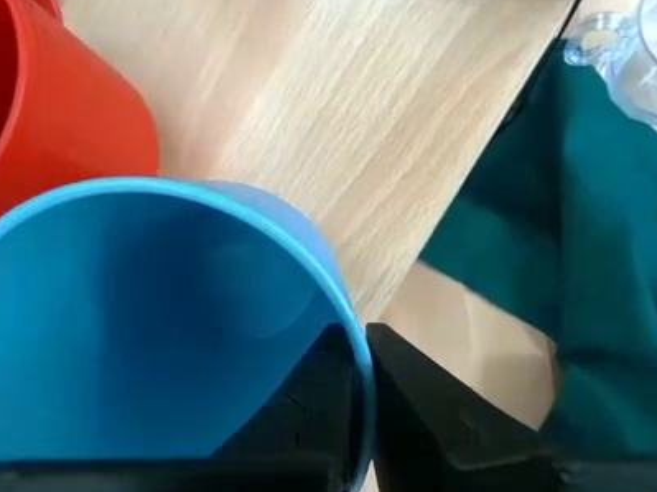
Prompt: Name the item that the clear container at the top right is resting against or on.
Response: The clear container is on the dark green cloth.

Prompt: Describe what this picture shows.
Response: A robot's dark gripper is at the rim of a blue cup, with a red cup, a light wood surface, a dark green cloth and a clear container also in view.

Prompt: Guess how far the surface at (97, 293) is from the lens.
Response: 12.4 cm

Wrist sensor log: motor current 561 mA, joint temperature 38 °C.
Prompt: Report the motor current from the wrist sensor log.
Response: 561 mA

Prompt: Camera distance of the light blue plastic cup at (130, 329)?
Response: 13.6 cm

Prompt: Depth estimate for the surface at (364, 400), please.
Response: 8.8 cm

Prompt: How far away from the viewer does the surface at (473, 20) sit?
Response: 21.3 cm

